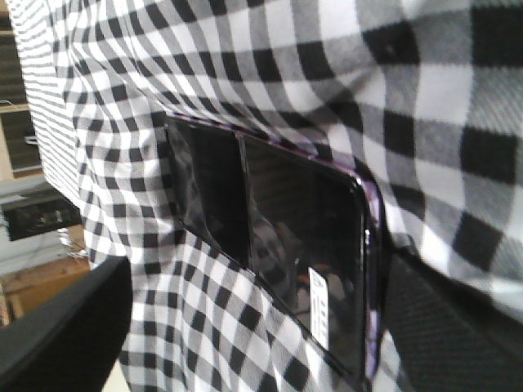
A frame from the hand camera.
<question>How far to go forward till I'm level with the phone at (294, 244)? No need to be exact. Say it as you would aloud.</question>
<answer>Four centimetres</answer>
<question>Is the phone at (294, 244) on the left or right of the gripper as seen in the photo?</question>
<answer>Right</answer>
